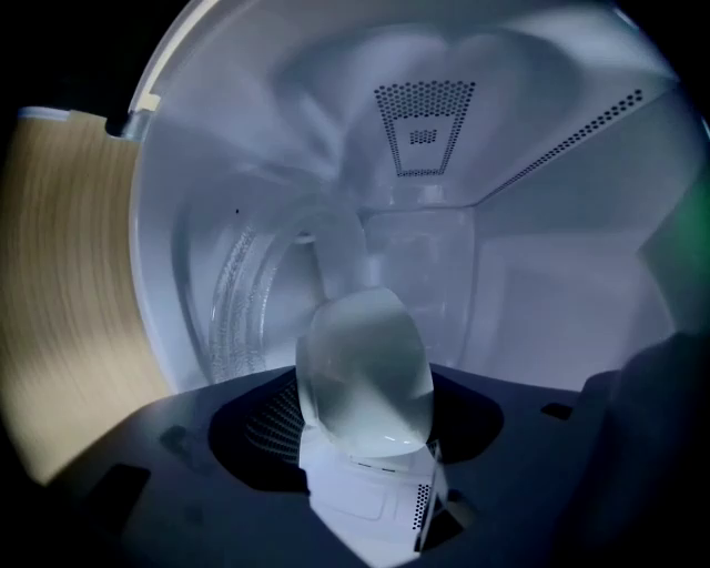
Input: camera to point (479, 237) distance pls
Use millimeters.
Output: 212 mm.
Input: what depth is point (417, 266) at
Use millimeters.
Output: 270 mm.
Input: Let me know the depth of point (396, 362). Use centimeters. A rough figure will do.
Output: 6 cm.
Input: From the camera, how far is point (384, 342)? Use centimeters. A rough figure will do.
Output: 6 cm.
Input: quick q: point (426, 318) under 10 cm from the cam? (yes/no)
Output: No.
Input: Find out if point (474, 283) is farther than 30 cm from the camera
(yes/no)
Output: No.
